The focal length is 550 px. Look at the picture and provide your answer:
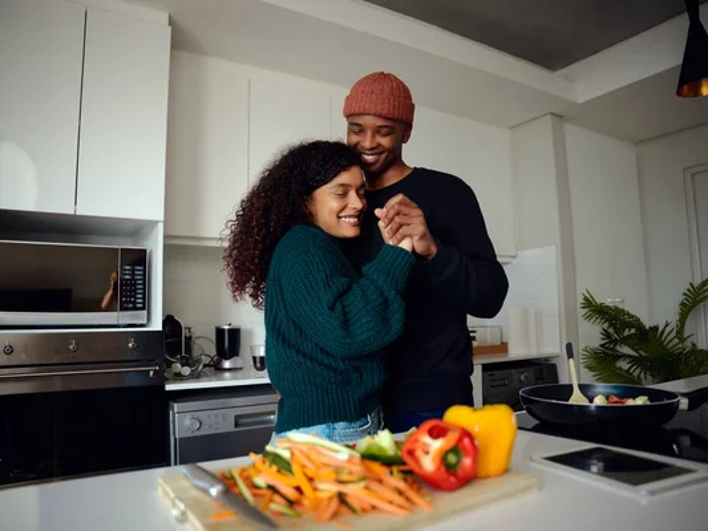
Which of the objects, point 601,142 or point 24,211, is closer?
point 24,211

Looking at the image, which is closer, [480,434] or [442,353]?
[480,434]

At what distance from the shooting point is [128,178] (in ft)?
6.89

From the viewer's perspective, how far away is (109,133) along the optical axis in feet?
6.81

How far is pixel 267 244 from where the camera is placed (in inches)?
44.1

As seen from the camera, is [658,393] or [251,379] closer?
[658,393]

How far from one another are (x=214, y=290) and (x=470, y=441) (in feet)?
7.57

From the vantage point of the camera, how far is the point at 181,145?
247 centimetres

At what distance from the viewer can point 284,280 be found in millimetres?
953

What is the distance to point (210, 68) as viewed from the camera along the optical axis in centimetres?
259

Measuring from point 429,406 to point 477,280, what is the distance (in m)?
0.29

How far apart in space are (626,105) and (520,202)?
0.87 meters

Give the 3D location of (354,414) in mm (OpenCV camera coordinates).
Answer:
(0, 259, 954)

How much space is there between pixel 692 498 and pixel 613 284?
3.55m

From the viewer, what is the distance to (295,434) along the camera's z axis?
2.24ft

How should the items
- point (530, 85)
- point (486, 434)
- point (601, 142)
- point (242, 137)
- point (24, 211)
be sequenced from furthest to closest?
point (601, 142)
point (530, 85)
point (242, 137)
point (24, 211)
point (486, 434)

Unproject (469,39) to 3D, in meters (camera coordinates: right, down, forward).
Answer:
(0.63, -1.24, 3.02)

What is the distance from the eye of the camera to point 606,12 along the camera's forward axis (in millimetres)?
2857

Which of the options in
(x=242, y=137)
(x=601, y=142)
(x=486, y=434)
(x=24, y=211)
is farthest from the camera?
(x=601, y=142)

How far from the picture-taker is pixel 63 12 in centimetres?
202

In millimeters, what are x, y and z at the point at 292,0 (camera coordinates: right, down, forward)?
(-248, -1076, 2241)

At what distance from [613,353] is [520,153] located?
4.80 ft

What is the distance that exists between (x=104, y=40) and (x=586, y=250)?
3100 mm
